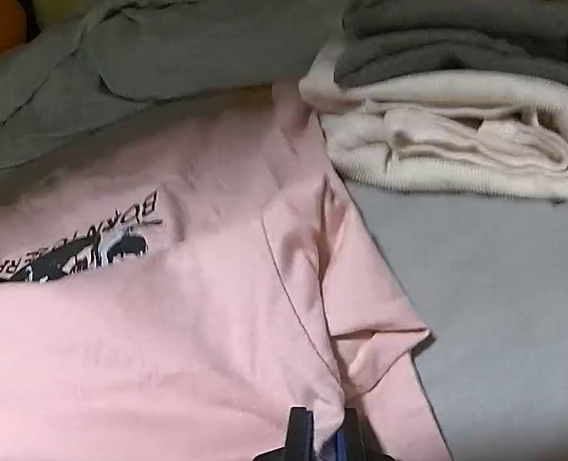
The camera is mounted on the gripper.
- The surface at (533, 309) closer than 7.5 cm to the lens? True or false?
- False.
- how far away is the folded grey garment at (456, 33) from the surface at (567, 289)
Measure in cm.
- 13.8 cm.
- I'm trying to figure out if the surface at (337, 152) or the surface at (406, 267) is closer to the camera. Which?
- The surface at (406, 267).
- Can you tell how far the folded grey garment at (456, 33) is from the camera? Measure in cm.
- 17.9 cm.
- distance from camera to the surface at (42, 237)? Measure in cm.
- 29.6 cm.
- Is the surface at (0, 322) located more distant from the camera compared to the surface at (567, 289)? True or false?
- True.
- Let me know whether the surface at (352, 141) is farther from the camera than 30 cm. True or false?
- False.
